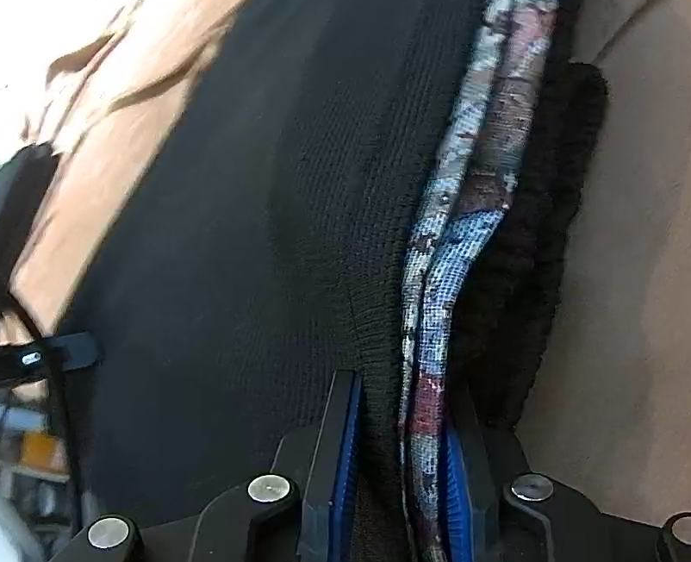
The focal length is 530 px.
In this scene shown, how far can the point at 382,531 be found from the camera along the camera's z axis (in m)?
0.103

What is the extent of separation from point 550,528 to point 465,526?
0.013 meters

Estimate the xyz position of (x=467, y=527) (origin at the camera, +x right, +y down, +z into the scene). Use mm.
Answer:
(17, 36, 72)

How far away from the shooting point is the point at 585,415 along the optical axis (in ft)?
0.381

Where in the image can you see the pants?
(266, 152)

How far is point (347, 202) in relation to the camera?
12.5 centimetres

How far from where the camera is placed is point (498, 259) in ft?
0.379

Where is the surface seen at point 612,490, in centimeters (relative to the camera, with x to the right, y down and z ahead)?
(5.9, 4.8, 10.5)

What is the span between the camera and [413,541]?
99 mm

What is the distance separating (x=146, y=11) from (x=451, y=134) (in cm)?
55.1

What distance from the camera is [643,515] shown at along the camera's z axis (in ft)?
0.323

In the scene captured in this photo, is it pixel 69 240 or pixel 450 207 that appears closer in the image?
pixel 450 207

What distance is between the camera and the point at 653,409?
104 mm

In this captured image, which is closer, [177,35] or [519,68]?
[519,68]

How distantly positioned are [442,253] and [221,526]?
65 millimetres

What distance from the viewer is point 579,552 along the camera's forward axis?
60 mm

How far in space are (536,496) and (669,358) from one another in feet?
0.191
